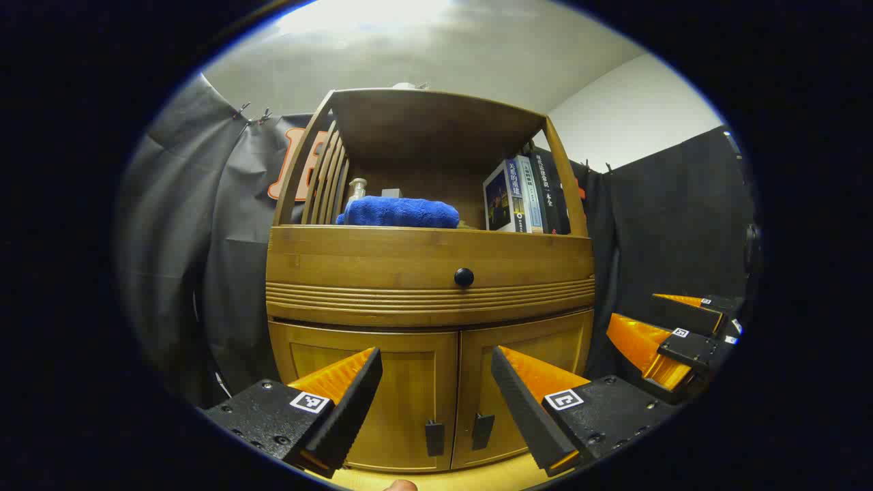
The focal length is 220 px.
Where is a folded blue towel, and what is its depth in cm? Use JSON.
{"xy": [401, 213], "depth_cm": 31.1}
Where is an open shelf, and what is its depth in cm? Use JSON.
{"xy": [471, 202], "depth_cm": 69.7}
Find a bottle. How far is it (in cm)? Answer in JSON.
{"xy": [357, 188], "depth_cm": 51.2}
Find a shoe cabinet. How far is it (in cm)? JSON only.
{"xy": [430, 301], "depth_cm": 25.9}
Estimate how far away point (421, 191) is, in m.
0.687
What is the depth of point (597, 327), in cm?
50.1
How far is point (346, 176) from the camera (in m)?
0.669
